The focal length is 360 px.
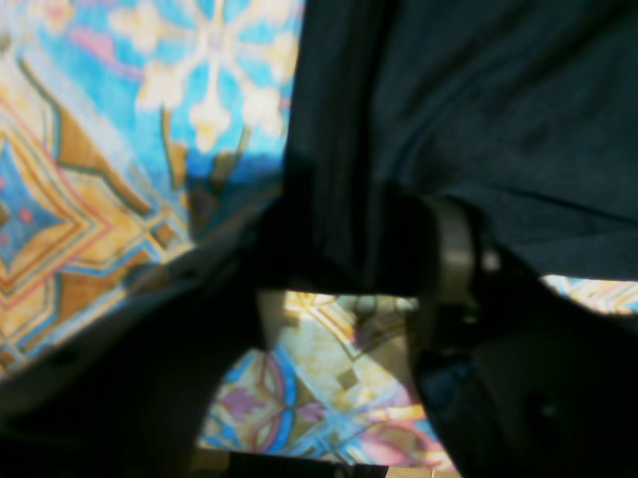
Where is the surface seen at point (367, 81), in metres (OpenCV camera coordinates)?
(0.015, -0.047, 0.108)

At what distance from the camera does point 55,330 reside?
0.463 ft

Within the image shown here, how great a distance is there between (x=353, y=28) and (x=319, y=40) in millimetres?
11

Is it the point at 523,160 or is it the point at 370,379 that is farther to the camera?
the point at 370,379

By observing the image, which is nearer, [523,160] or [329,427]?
[523,160]

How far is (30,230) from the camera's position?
13.3 cm

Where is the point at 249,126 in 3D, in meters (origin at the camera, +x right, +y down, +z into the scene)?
(-0.022, -0.036, 0.121)

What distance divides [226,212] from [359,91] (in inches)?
2.32

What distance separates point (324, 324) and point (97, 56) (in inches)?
4.44

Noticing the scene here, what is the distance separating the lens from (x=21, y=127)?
0.410 ft

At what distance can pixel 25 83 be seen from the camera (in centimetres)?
12.2

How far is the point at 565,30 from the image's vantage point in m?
0.10

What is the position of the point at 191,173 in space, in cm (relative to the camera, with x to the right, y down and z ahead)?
(-4.1, -2.1, 12.5)

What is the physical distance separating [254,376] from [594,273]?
0.429 ft

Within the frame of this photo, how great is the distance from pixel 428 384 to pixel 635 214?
0.09 m

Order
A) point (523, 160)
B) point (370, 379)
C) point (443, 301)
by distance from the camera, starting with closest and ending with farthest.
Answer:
point (443, 301) → point (523, 160) → point (370, 379)

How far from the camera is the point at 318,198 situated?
0.12 meters

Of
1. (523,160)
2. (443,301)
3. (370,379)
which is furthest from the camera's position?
(370,379)

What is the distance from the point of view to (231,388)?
0.14 metres

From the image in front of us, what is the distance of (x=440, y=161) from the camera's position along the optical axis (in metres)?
0.11

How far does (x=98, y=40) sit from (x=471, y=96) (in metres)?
0.11

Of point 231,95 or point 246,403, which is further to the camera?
point 246,403

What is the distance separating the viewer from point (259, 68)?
0.12 meters
